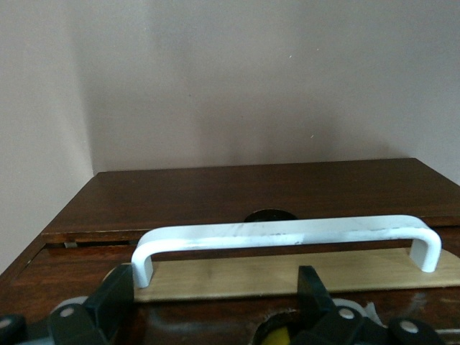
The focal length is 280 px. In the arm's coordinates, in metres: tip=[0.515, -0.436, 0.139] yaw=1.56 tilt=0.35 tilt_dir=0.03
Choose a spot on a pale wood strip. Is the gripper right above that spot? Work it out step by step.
Pale wood strip: at (287, 273)
Going straight down, the gripper lands at: (215, 260)
Error right in the picture ≈ 0.041 m
Error up in the picture ≈ 0.011 m, ignoring height (the point only appears below the landing spot because of the viewpoint)
Picture right, in the arm's axes = (cos(yaw), sin(yaw)) = (cos(1.56), sin(1.56)) = (0.011, 1.000)
Picture up, in the arm's axes = (-sin(yaw), cos(yaw)) = (-1.000, 0.011)
Move = error right × picture right + error up × picture up = 0.041 × (0.011, 1.000) + 0.011 × (-1.000, 0.011) = (-0.011, 0.041) m
New position = tip + move = (0.515, -0.436) + (-0.011, 0.041) = (0.504, -0.395) m
Distance to move = √((-0.011)² + 0.041²) = 0.042 m
Lined up (within 0.02 m)? 0.042 ≥ 0.02, so no
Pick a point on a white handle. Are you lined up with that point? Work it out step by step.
White handle: at (287, 233)
Going straight down, the gripper lands at: (215, 260)
Error right in the picture ≈ 0.038 m
Error up in the picture ≈ 0.043 m
Picture right, in the arm's axes = (cos(yaw), sin(yaw)) = (cos(1.56), sin(1.56)) = (0.011, 1.000)
Picture up, in the arm's axes = (-sin(yaw), cos(yaw)) = (-1.000, 0.011)
Move = error right × picture right + error up × picture up = 0.038 × (0.011, 1.000) + 0.043 × (-1.000, 0.011) = (-0.043, 0.038) m
New position = tip + move = (0.515, -0.436) + (-0.043, 0.038) = (0.472, -0.398) m
Distance to move = √((-0.043)² + 0.038²) = 0.057 m
Lined up (within 0.02 m)? 0.057 ≥ 0.02, so no
